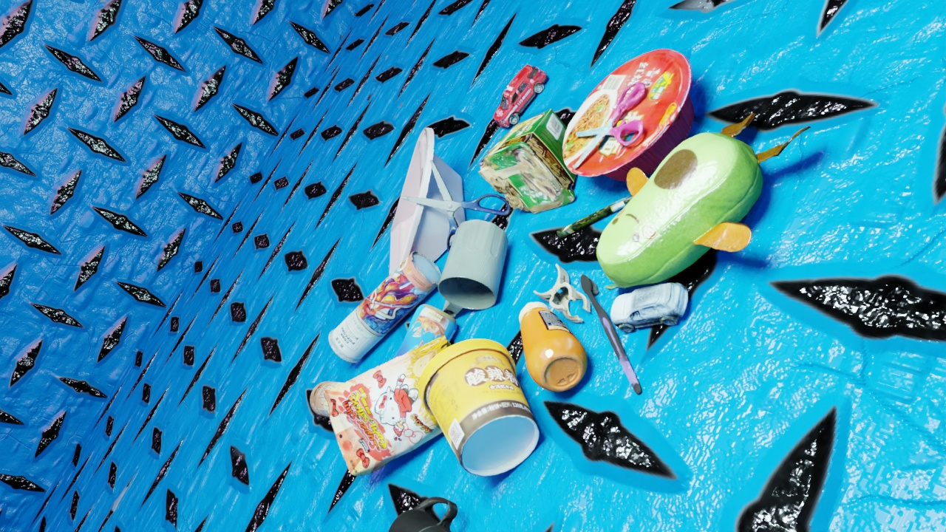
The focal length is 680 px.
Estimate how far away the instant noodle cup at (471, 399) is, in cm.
76.5
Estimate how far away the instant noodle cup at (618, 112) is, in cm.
86.4
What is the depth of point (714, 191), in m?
0.660
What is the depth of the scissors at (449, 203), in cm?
105.0
